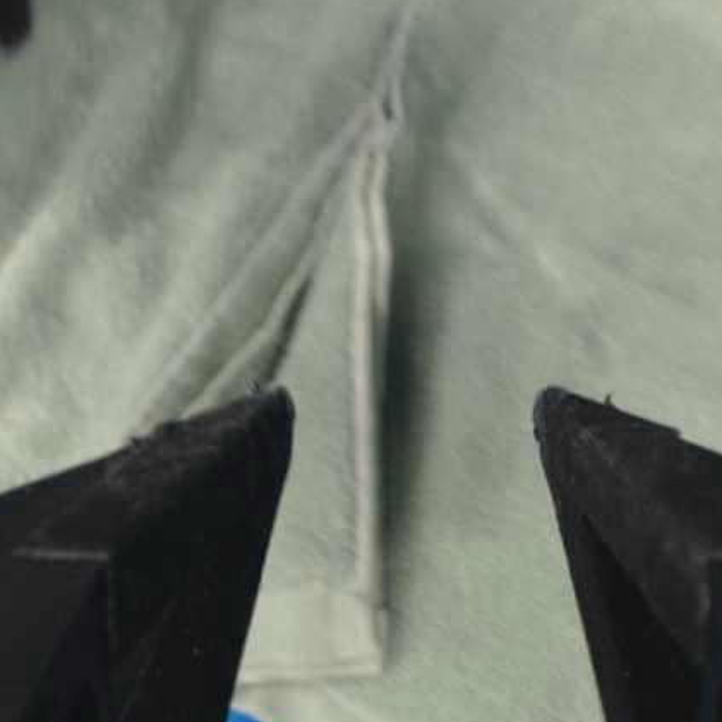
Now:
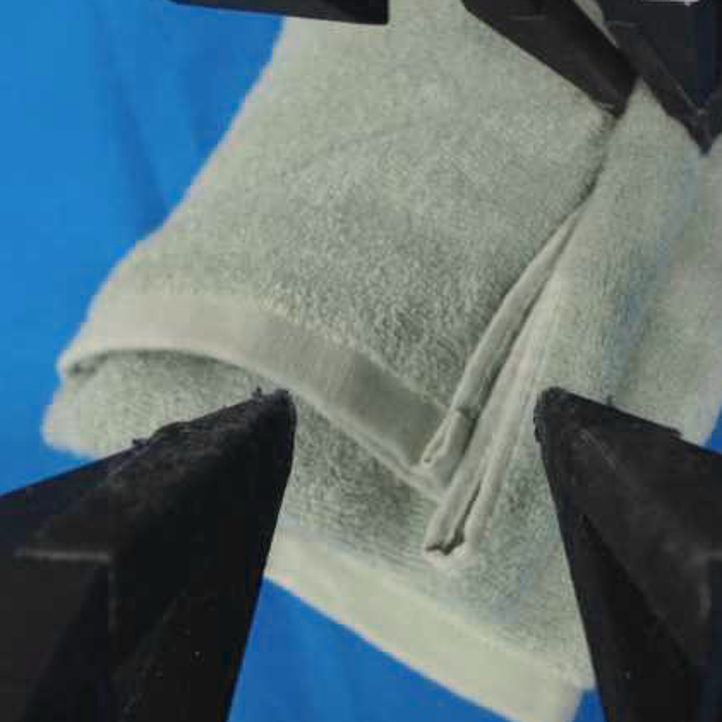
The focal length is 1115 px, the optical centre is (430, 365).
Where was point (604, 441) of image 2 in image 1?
on the gripper
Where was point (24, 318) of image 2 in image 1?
hidden
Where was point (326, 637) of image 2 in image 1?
out of view
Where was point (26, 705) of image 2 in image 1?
on the gripper
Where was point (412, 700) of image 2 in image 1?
out of view
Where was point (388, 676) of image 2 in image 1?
out of view
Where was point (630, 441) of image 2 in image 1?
on the gripper
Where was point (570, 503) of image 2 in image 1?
on the gripper
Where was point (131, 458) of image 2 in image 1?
on the gripper
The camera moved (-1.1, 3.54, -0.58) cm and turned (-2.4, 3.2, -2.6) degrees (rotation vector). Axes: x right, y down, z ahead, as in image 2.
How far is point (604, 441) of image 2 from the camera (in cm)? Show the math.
In image 1: it moves with the camera, so can't triangulate
Depth ~ 12.1 cm
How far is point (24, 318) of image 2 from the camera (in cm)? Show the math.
In image 1: hidden, so can't triangulate
Depth ~ 39.4 cm
